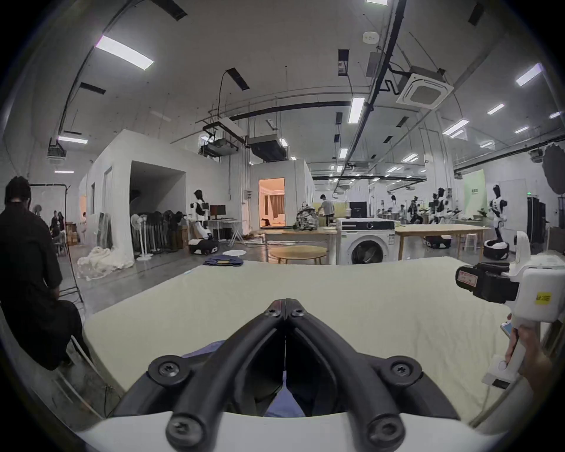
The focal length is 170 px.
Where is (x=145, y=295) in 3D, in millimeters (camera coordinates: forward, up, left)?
(581, -331, 657)

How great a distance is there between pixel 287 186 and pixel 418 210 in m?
5.54

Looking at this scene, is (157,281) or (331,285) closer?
(331,285)

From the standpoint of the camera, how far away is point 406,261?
1.04 metres

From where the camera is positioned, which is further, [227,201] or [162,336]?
[227,201]

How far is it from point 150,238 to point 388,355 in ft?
17.69

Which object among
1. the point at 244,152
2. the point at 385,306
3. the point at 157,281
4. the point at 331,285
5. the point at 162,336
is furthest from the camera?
the point at 244,152

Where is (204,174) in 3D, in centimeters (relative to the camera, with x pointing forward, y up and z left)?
(543.2, 188.9, 281.9)

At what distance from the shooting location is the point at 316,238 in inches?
71.37

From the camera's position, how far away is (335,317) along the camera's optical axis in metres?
0.53

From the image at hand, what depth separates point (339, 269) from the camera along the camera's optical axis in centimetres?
105.0

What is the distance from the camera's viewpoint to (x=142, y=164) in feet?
10.33

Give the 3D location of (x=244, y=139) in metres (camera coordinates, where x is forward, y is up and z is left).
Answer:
(6.026, 3.463, 1.532)

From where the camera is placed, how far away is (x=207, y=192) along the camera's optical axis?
5607 mm

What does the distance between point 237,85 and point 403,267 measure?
648.7 centimetres

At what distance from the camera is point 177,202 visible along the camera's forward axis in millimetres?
4689

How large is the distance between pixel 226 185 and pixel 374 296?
674.5cm

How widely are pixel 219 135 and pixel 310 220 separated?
216.55 inches

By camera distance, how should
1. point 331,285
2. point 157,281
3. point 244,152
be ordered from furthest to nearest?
1. point 244,152
2. point 157,281
3. point 331,285

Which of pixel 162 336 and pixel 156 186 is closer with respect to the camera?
pixel 162 336

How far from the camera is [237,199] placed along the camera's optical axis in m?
6.43

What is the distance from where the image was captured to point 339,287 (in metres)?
0.78

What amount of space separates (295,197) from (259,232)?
4.95 meters
